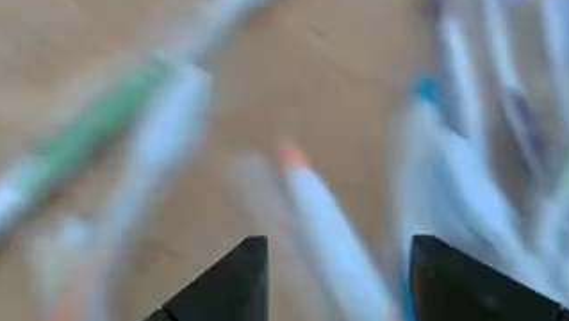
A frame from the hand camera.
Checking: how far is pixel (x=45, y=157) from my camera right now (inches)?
Roughly 6.7 in.
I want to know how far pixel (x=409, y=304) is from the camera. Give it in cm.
Maybe 16.8 cm.
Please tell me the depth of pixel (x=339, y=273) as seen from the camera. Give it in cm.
16.7 cm, roughly.
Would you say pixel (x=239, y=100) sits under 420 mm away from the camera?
Yep
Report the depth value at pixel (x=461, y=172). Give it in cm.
Roughly 18.0 cm from the viewpoint.
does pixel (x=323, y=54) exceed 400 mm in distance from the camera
Nope
